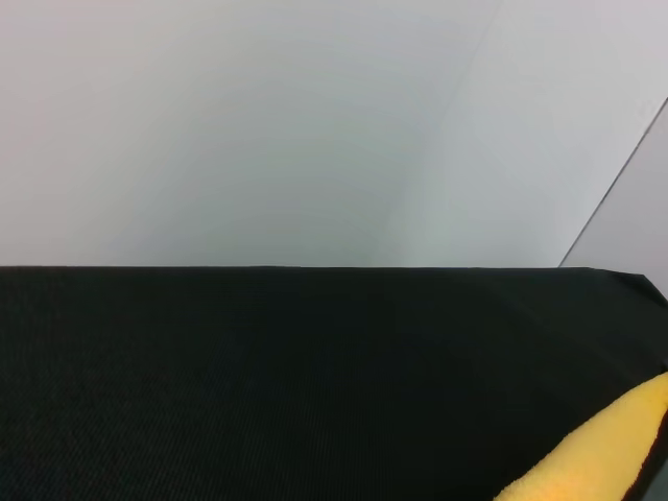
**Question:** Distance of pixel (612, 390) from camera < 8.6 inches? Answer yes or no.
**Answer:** no

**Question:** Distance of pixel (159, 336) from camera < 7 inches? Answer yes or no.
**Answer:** no

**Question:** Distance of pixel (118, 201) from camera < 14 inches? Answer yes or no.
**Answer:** no

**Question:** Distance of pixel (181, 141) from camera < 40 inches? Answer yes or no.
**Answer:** yes

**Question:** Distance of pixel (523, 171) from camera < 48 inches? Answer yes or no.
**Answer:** yes

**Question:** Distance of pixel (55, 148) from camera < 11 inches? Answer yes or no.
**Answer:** no

